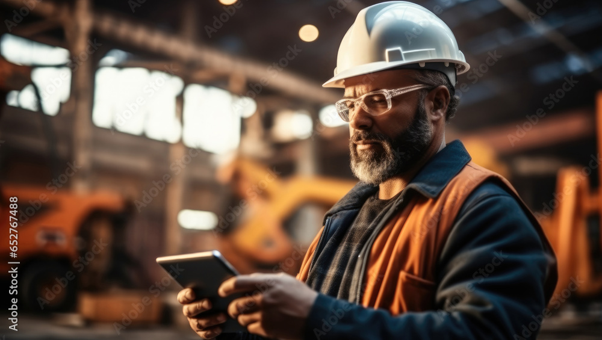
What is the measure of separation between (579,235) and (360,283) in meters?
7.11

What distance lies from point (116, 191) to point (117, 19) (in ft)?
10.4

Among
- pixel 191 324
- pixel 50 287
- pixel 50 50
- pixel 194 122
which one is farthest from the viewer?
pixel 194 122

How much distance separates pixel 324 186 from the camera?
9.49 meters

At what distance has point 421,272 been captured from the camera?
52.2 inches

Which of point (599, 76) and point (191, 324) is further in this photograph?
point (599, 76)

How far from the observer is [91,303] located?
7.49m

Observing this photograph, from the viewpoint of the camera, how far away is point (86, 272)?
8.02 meters

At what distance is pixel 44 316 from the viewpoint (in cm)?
788

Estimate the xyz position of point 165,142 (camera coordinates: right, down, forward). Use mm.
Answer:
(-3504, -702, 13602)

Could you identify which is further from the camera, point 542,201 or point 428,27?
point 542,201

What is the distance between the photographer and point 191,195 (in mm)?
14406

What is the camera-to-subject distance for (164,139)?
13.5 m

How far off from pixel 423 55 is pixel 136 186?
1221 cm

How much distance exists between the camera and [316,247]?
1864 mm

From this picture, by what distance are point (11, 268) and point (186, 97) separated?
18.4 ft

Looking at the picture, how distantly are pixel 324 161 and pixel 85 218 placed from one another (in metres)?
6.97

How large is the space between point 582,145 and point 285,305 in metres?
12.7

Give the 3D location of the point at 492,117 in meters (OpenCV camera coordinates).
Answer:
(5.16, -1.42, 14.11)

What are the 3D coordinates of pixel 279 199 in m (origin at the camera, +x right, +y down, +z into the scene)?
(-0.39, 0.52, 9.23)

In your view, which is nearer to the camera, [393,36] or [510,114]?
[393,36]

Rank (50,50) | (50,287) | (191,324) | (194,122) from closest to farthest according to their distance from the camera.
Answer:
(191,324) < (50,287) < (50,50) < (194,122)

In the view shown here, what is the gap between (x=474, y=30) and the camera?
11188 millimetres
